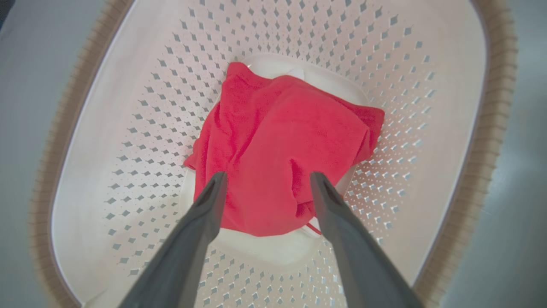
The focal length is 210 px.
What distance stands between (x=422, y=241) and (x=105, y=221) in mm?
234

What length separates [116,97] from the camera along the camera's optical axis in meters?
0.152

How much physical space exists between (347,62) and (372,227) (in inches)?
6.27

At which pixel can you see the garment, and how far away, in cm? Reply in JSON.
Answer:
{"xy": [282, 141], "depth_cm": 19.0}

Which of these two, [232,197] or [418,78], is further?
[232,197]

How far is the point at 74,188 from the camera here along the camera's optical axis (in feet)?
0.468

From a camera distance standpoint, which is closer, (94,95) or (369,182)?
(94,95)

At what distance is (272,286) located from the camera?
0.745 feet

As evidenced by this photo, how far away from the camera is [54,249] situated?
130 mm

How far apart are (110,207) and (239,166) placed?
11.6 centimetres

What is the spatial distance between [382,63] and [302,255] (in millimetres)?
228

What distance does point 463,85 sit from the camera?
0.121 m

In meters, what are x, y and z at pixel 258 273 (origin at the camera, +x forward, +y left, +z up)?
(0.241, 0.017, -0.144)

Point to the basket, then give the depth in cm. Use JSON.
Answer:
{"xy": [128, 106], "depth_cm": 16.4}

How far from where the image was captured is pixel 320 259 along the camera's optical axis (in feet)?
0.762

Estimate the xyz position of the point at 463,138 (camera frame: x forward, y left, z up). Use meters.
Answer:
(0.114, -0.107, 0.006)

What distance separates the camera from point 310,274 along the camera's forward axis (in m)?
0.229

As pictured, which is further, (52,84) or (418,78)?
(52,84)

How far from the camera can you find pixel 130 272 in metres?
0.169
